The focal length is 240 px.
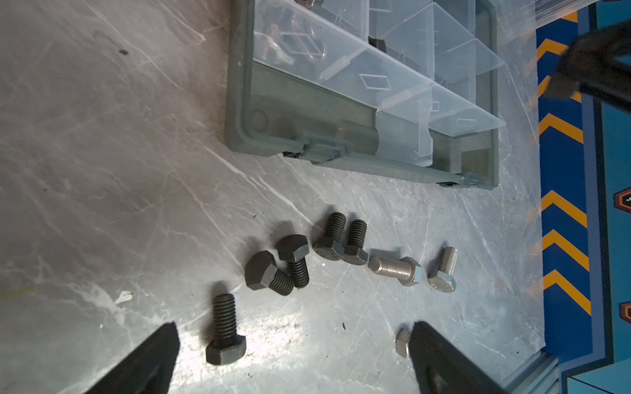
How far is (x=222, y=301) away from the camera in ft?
0.473

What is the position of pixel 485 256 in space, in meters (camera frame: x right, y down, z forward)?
(0.253, 0.083, 0.385)

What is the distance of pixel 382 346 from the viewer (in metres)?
0.244

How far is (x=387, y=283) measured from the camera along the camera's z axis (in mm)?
251

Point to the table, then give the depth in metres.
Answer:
(70, 174), 0.112 metres

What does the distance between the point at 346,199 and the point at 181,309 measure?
149 millimetres

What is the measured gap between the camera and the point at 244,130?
11.8 cm

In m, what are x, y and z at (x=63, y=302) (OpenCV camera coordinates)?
(-0.124, 0.049, 0.108)

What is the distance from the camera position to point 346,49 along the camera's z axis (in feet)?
0.516

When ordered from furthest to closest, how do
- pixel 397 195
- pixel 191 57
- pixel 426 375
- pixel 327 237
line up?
pixel 397 195
pixel 327 237
pixel 191 57
pixel 426 375

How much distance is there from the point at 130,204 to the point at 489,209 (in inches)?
17.98

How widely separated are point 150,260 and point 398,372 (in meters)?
0.256

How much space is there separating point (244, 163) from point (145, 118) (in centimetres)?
6.2

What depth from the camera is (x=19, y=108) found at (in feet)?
0.333

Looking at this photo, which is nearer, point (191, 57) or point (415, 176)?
point (191, 57)

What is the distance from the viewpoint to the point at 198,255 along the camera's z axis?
0.146 metres

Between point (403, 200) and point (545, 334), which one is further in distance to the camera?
point (545, 334)

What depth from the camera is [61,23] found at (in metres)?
0.111
